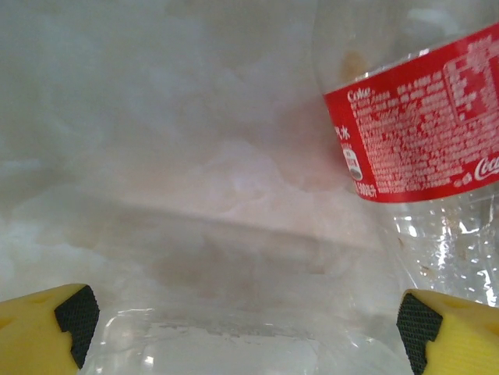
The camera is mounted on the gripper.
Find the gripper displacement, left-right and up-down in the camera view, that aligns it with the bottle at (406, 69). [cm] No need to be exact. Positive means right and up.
(5, 6)
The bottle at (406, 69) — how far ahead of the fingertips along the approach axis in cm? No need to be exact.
3
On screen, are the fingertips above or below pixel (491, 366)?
above
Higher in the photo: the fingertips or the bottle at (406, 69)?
the bottle at (406, 69)
